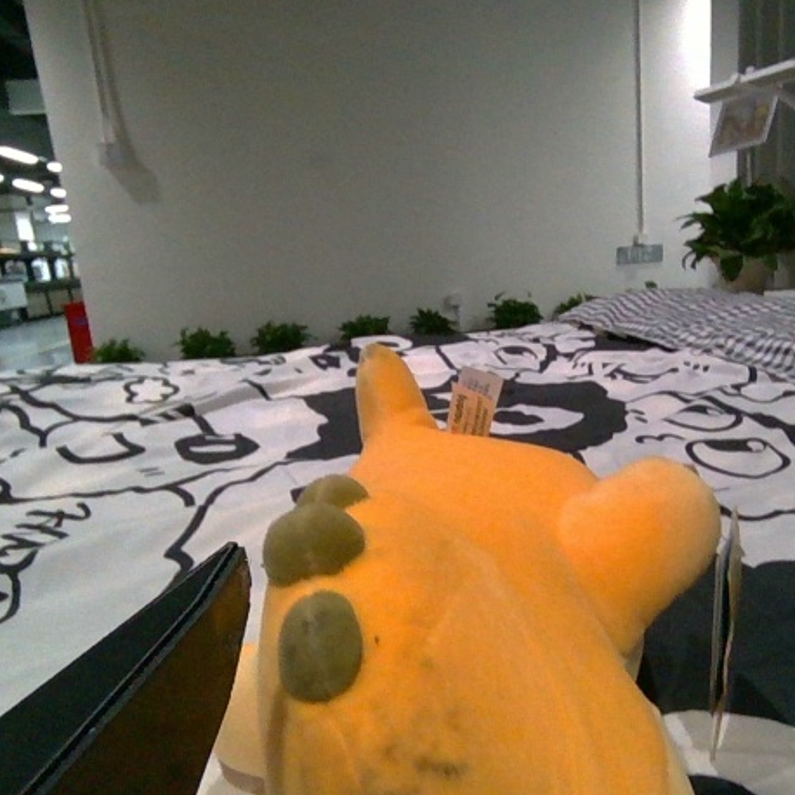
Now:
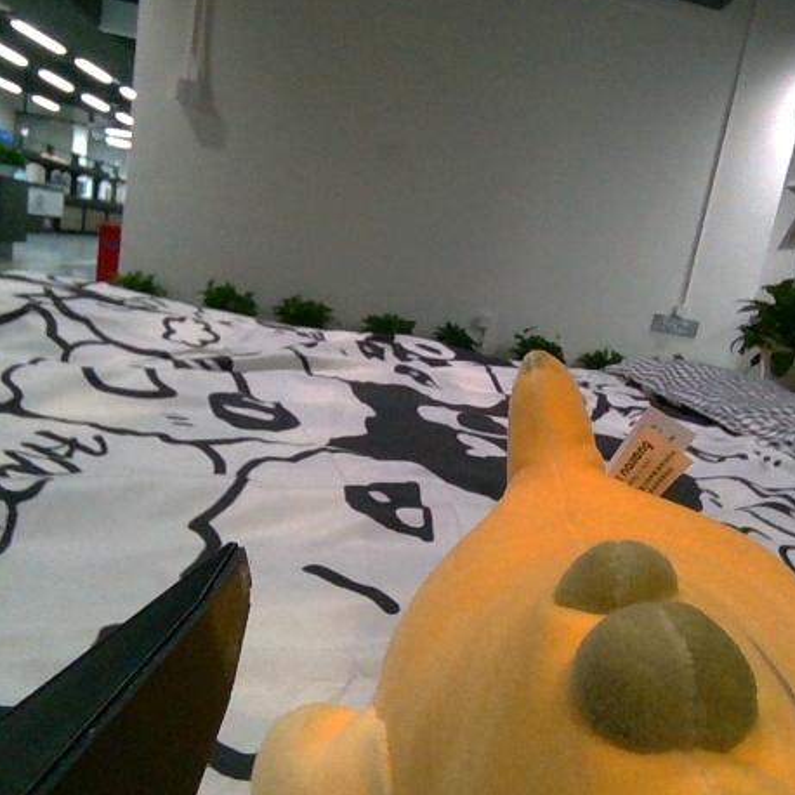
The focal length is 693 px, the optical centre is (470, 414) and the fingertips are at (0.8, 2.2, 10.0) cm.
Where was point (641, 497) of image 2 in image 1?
[447, 439]
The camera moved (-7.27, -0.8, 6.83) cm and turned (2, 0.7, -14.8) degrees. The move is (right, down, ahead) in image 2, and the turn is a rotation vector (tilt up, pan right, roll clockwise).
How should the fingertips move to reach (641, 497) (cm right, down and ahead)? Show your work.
In image 1: (447, 439)
Lens distortion: small
With the camera's turn undone = (447, 439) rotated by (-2, -0.7, 14.8) degrees = (430, 455)
Disparity in x = 430 − 641 = -211 px
Pixels from centre = 430 − 470 = -40 px
Depth = (focal length × move right − pixels from centre × move ahead) ÷ disparity = (693 × (-7.27) − (-40) × 6.83) ÷ (-211) = (-5038.11 − (-273.2)) ÷ (-211) = -4764.91 ÷ (-211) = 22.6 cm
Right of the camera = (x − centre x) × depth ÷ focal length = (641 − 470) × 22.6 ÷ 693 = 5.6 cm
Down from the camera = (y − centre y) × depth ÷ focal length = (497 − 414) × 22.6 ÷ 693 = 2.7 cm
Offset = (right, down, depth) − fingertips = (5.6, 2.7, 22.6) − (0.8, 2.2, 10.0) = (4.8, 0.5, 12.6) cm
If I closed now, would that point be between the fingertips? no
